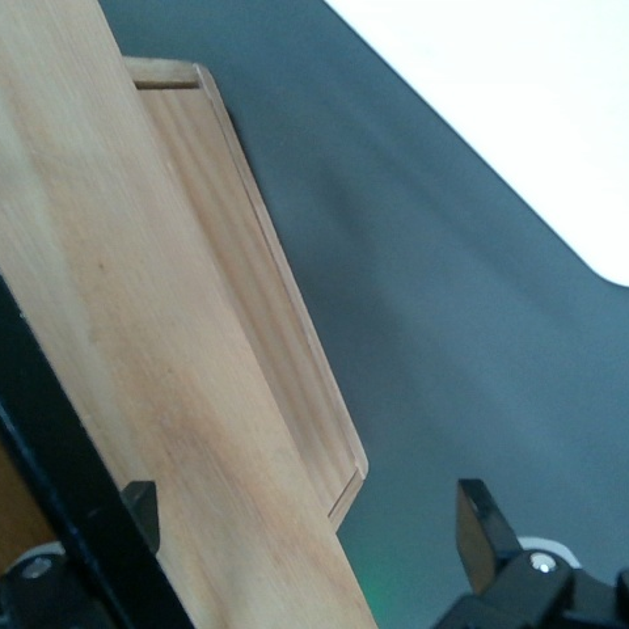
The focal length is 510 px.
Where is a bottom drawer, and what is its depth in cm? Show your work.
Pixel: (244, 275)
Endpoints: (163, 58), (357, 493)
Span in the image = √((357 - 163)² + (493 - 58)²) = 476 px
Real span ≈ 34.1 cm
Depth = focal length · real span / span in the image = 510 · 34.1 / 476 = 36.5 cm
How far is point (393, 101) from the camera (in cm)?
30.5
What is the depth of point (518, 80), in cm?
27.1
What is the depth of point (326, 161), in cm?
33.9
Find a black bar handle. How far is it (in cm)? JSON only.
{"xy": [28, 434], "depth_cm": 8.9}
